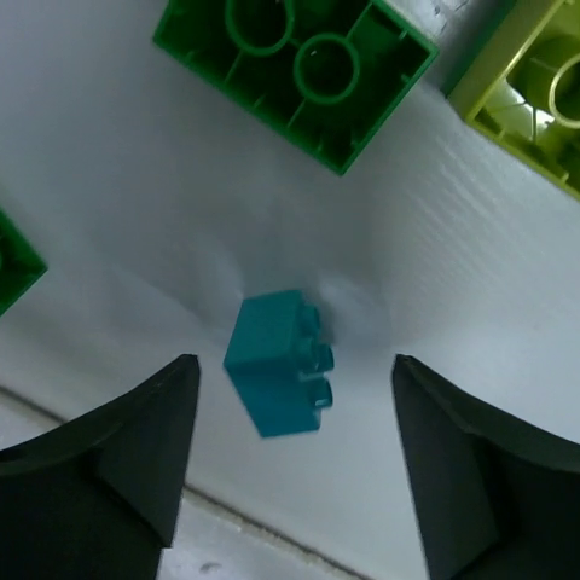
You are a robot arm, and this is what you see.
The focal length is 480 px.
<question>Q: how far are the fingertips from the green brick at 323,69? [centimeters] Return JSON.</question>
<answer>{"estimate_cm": 8.6}</answer>
